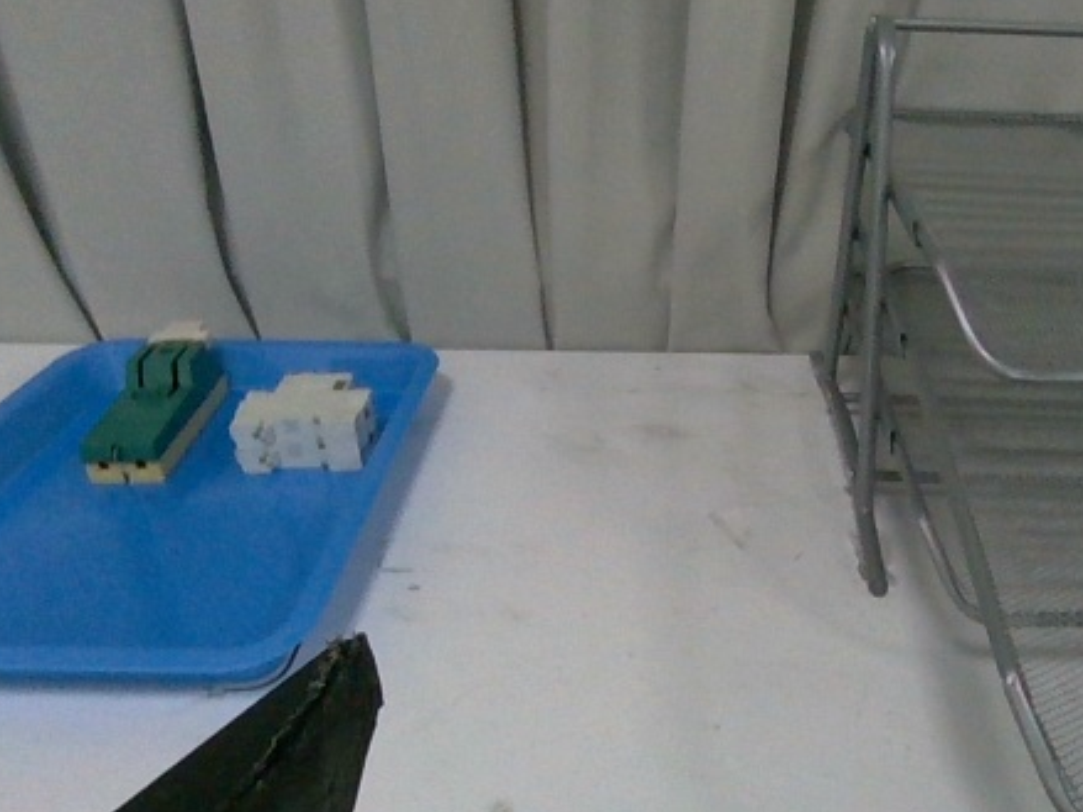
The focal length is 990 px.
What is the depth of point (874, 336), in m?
0.492
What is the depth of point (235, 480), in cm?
59.1
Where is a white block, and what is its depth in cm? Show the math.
Position in the image: (304, 428)
Edge pixels: (233, 423), (376, 423)
Size in the image = 376 - 233 = 143 px
Real size ≈ 8.1 cm
Depth = focal length * real size / size in the image = 990 * 8.1 / 143 = 56.1 cm
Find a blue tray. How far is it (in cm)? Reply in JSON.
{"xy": [30, 581], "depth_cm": 50.9}
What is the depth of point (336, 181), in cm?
64.9
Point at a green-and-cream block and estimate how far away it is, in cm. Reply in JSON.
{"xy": [156, 406], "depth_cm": 60.7}
